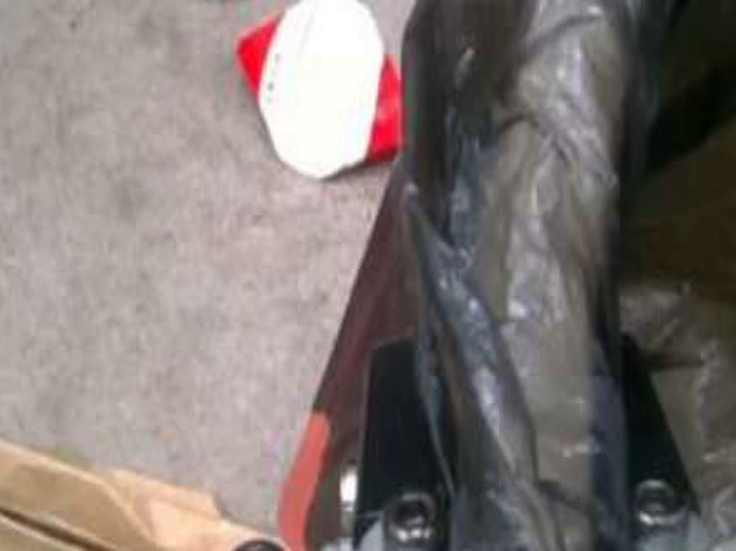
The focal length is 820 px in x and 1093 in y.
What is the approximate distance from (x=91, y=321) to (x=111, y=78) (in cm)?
16.5

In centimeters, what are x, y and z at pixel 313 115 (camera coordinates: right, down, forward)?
(-3.7, -8.2, 57.7)

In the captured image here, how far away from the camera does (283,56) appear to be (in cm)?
58.7

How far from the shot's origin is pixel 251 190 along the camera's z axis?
1.846ft

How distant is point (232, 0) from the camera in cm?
67.5

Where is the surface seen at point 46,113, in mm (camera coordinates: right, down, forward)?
(-214, -81, 568)

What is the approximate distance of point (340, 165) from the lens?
1.896 feet

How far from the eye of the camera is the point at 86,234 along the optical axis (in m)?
0.521

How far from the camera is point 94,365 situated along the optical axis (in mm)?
480

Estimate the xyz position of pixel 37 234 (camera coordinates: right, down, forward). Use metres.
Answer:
(-0.199, -0.018, 0.514)

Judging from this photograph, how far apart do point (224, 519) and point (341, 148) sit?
0.757 ft

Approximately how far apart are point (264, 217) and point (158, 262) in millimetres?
73

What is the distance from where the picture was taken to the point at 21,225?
0.515 metres

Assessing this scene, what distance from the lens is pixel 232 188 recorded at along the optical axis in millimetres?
560

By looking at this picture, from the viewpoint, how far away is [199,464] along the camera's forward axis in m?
0.458

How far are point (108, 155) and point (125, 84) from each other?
0.057 m
